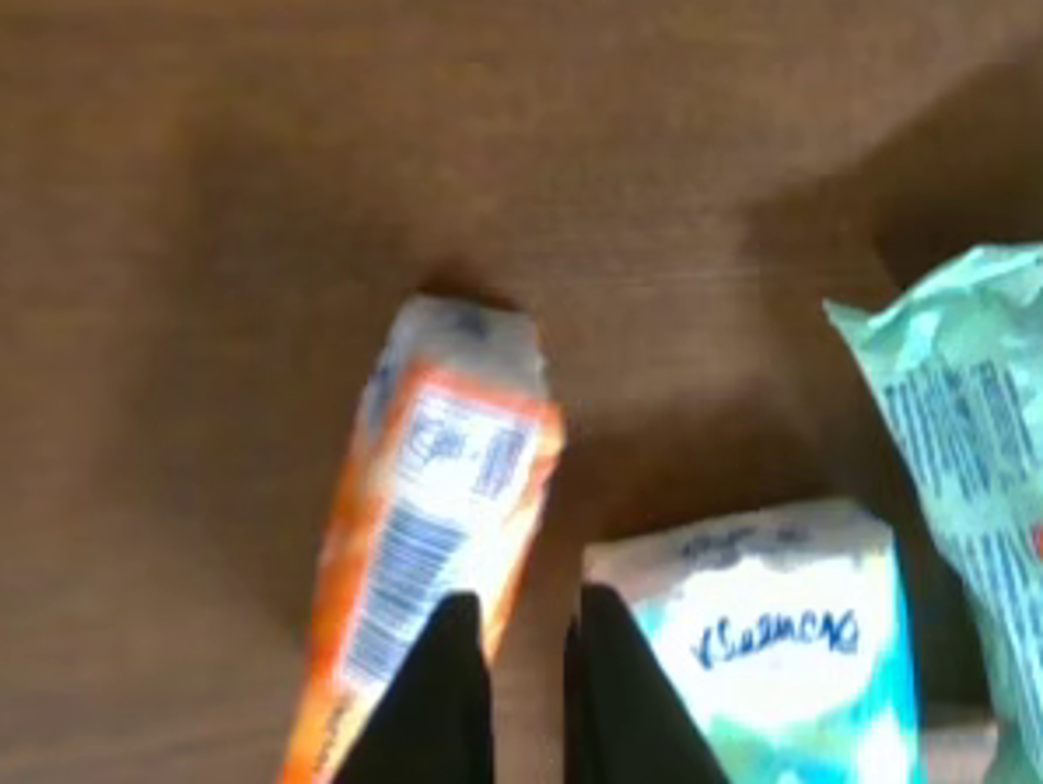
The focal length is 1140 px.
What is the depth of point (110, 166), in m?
0.205
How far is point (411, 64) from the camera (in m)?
0.207
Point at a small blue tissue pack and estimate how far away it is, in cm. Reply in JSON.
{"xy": [764, 687], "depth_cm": 19.3}
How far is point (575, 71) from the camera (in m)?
0.210
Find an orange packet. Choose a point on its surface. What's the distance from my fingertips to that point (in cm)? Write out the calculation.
Where the fingertips would meet: at (528, 650), depth ~ 9.5 cm
Orange packet: at (421, 558), depth ~ 15.8 cm
Ahead = object depth - fingertip depth = 15.8 - 9.5 = 6.3 cm
Right of the fingertips ~ -1.5 cm
Down from the fingertips ~ 0.9 cm
Straight-line distance = sqrt(ahead**2 + right**2 + down**2) = sqrt(6.3**2 + (-1.5)**2 + 0.9**2) = 6.5 cm
